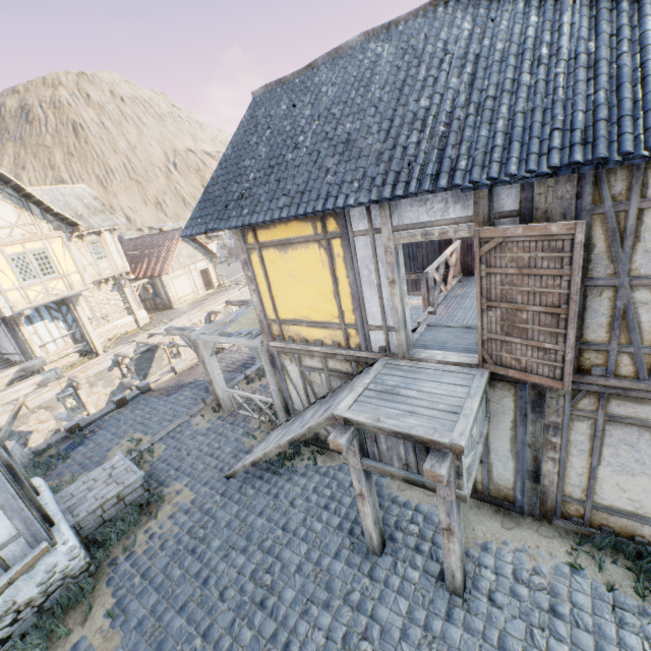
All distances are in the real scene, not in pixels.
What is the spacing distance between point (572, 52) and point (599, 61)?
1.55ft

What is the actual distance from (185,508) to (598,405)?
843cm

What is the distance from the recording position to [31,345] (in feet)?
53.7

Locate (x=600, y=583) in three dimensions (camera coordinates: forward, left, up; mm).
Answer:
(4855, -4104, -3846)

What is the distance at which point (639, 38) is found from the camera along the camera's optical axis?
11.4 ft

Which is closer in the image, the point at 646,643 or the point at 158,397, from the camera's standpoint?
the point at 646,643

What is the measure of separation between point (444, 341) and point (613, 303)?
9.38 feet

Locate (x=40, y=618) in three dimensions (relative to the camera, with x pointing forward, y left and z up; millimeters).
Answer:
(5820, 5102, -5247)

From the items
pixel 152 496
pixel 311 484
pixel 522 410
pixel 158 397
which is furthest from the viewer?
pixel 158 397

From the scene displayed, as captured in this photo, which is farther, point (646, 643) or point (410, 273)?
point (410, 273)

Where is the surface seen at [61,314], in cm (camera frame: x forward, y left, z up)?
(1848, 1499, 61)

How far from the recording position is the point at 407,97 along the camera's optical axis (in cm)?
518

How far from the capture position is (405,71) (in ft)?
18.1

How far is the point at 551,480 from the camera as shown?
5.47m

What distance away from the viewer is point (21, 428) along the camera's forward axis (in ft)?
49.7

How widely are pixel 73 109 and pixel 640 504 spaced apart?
360 ft

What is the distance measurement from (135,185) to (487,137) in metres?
82.8

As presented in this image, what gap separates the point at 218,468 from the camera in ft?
28.6

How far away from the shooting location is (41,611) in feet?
19.6

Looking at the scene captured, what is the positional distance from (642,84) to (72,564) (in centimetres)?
1106

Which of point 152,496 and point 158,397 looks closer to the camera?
point 152,496

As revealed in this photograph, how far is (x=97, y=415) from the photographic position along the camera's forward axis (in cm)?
1242

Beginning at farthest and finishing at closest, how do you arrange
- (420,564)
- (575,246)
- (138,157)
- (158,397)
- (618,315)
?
(138,157) → (158,397) → (420,564) → (618,315) → (575,246)
